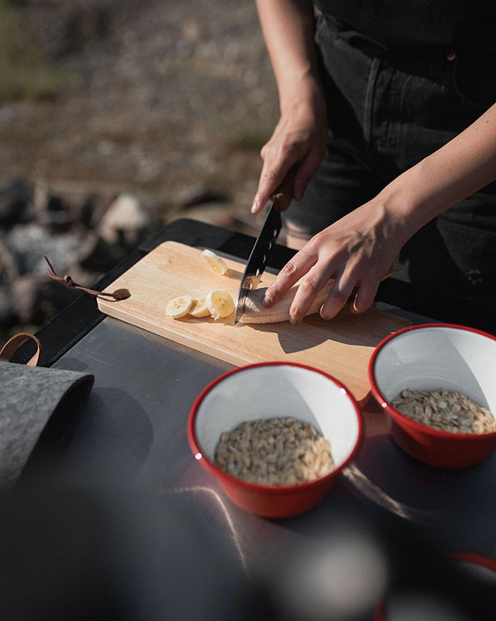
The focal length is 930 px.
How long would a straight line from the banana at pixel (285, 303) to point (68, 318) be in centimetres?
22.1 cm

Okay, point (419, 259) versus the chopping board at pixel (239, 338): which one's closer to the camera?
the chopping board at pixel (239, 338)

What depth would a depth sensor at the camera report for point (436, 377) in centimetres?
81.6 cm

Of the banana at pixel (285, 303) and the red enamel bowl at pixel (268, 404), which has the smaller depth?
the red enamel bowl

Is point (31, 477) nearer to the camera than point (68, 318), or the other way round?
point (31, 477)

